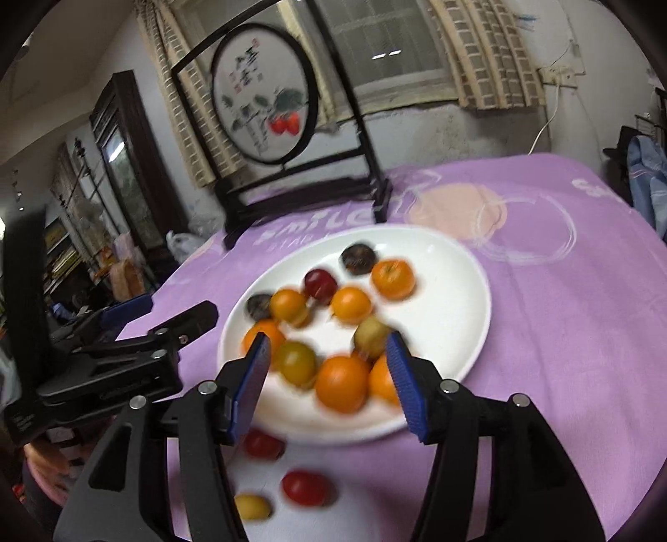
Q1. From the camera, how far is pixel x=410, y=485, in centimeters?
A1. About 11 cm

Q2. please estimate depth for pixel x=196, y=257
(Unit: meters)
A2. About 0.54 m

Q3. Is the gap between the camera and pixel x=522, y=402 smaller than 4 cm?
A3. No

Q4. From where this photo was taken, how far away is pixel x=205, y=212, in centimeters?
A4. About 144 cm

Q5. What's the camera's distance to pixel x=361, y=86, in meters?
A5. About 0.84 m

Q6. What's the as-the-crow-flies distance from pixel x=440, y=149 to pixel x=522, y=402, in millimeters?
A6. About 1037 mm

